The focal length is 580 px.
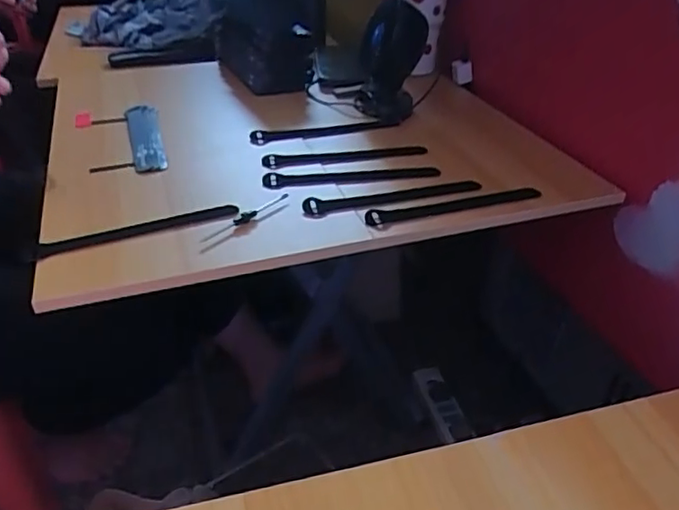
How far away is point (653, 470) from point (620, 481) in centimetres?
3.9

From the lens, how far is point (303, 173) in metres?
0.682

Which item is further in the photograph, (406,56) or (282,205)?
(406,56)

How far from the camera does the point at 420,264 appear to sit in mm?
1134

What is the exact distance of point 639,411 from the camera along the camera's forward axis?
1.484ft

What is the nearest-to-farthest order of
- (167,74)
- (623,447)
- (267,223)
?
(623,447)
(267,223)
(167,74)

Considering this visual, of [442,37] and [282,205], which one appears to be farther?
[442,37]

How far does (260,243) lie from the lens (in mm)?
548

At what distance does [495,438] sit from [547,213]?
1.104ft

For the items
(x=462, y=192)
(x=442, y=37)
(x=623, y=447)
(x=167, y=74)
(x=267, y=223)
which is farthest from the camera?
(x=442, y=37)

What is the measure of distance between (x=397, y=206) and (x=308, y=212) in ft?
0.327

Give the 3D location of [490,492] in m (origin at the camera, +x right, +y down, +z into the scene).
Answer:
(0.097, 0.153, 0.375)

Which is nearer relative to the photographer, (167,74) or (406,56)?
(406,56)

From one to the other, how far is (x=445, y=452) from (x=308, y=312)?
434mm

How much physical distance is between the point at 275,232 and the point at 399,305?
667mm

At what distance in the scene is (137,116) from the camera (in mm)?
829

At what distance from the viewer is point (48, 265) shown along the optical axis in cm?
51.8

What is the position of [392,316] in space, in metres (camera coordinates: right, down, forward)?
(0.109, 0.128, 1.207)

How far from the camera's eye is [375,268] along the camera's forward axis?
1129mm

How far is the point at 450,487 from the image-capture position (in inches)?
14.80

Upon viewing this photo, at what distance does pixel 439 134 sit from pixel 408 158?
0.291 feet

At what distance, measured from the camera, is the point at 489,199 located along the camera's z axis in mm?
654

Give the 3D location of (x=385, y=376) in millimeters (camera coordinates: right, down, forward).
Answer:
(100, 260, 1252)
